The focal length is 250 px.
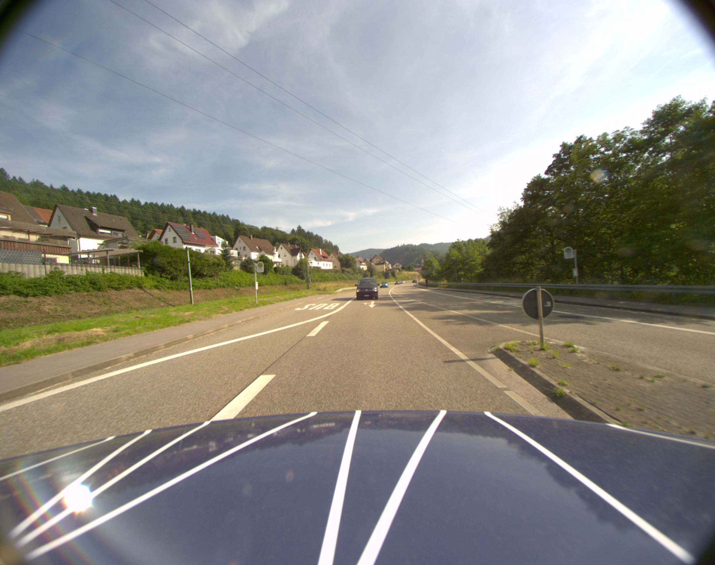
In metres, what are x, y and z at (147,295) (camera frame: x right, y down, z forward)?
(-25.44, 1.17, 30.15)

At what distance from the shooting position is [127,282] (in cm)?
2869

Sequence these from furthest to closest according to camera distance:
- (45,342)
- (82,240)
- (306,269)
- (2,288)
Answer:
1. (306,269)
2. (82,240)
3. (2,288)
4. (45,342)

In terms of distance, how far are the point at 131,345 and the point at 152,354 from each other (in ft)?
5.81

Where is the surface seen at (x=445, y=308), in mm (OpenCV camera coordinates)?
(4897, 1331, 14219)

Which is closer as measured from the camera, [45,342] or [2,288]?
[45,342]

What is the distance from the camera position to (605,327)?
793 centimetres

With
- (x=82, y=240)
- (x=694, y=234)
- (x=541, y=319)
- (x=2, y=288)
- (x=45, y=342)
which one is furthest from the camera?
(x=82, y=240)

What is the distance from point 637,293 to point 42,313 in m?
39.5

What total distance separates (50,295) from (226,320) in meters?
23.3

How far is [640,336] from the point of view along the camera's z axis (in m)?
6.65

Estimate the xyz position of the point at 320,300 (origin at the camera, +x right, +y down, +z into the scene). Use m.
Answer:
(-3.61, 1.45, 23.86)

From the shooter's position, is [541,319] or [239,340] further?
[239,340]

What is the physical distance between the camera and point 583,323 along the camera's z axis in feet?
28.7

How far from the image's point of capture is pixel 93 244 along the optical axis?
4086cm

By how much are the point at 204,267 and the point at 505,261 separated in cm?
4417

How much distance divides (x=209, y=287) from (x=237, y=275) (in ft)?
37.1

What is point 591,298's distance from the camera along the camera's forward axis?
14783 millimetres

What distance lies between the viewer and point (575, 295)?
16088 mm

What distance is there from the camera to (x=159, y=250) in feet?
111

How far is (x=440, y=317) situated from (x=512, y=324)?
8.83ft

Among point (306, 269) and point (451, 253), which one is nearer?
point (451, 253)

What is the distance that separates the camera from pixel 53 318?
20158 millimetres
